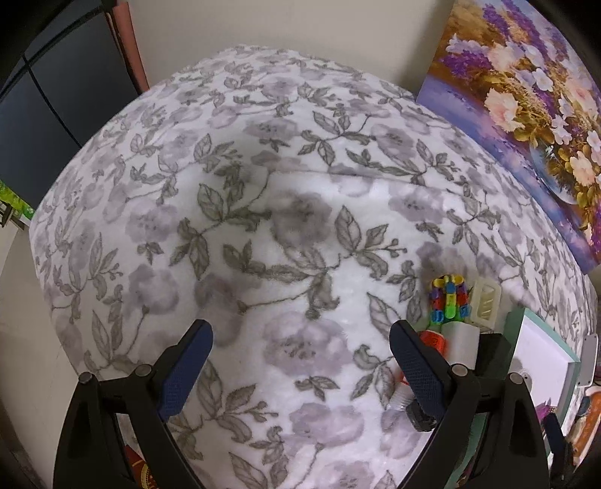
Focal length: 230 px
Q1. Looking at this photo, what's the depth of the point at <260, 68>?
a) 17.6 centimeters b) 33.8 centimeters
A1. b)

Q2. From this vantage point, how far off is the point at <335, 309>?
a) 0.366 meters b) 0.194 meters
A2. b)

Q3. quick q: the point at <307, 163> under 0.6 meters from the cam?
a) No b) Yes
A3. b)

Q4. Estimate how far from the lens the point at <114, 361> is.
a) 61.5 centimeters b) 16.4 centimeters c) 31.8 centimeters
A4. b)

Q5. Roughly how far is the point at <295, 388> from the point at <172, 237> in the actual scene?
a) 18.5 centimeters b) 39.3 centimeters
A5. a)

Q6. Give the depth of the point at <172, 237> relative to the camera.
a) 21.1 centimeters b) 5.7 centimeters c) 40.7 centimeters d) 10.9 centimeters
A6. a)

